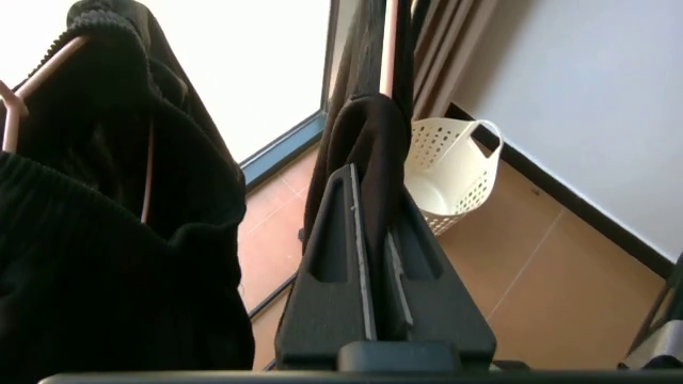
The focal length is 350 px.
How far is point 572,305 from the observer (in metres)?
1.25

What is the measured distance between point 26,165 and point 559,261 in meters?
1.58

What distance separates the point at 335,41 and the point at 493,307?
1.12 metres

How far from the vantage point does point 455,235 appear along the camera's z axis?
137.0 cm

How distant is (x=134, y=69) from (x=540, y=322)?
4.637 ft

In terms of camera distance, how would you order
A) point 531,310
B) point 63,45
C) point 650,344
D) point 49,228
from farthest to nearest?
point 531,310 → point 650,344 → point 63,45 → point 49,228

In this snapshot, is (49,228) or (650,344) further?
(650,344)

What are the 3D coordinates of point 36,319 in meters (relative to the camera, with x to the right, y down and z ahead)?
(-0.119, 0.049, 0.135)

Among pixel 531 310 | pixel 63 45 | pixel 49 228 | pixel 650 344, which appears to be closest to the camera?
pixel 49 228

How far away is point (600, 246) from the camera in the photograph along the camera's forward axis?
4.499 feet

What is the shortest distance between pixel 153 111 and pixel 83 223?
0.14m

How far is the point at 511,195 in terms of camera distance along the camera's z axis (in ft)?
4.85

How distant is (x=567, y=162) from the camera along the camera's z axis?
52.67 inches

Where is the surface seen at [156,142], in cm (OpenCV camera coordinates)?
(-15.1, -4.4, 28.4)

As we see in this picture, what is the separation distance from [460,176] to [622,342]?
0.80 m

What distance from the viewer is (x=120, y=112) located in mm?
257

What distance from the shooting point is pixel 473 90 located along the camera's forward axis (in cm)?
143.5

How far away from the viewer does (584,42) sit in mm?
1052

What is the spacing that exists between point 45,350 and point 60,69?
0.16m

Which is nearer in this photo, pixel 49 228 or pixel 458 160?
pixel 49 228

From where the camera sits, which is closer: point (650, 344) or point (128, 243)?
point (128, 243)

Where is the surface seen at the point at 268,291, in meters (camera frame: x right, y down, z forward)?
(-0.252, 0.351, 1.242)

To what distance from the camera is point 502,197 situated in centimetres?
146.9
